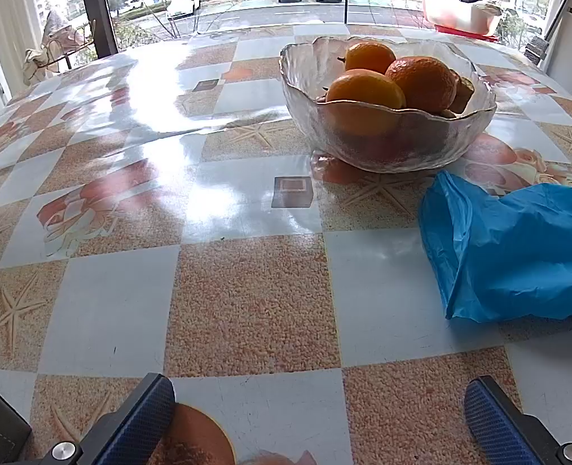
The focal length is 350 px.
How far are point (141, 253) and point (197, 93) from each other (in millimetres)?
176

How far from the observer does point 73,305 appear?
13.8cm

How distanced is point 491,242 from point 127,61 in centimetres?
46.3

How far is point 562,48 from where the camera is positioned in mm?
1114

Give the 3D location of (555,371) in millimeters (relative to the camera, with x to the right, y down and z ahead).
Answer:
(106, 52, 99)

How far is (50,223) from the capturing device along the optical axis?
0.589 ft

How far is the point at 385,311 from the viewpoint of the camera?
12.6 cm

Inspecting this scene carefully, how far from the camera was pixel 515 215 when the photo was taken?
0.124 metres

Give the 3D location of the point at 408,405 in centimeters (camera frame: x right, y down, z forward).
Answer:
(4.0, 5.7, 10.0)

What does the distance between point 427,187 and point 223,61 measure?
266mm

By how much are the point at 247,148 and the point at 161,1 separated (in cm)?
325.9

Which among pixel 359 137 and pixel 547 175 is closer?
pixel 359 137

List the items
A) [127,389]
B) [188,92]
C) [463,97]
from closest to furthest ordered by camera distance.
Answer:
1. [127,389]
2. [463,97]
3. [188,92]

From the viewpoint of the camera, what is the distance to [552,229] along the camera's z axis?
126mm

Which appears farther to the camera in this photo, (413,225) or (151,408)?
(413,225)

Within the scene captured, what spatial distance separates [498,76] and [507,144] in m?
0.155

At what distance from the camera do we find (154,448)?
95mm

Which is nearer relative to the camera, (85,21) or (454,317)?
(454,317)

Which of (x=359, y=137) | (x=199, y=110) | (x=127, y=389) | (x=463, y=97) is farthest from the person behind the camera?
(x=199, y=110)

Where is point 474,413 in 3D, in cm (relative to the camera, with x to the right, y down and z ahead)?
(6.0, 5.7, 8.9)

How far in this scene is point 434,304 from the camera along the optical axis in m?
0.126

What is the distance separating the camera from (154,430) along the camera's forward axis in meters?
0.089

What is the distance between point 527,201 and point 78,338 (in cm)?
21.3
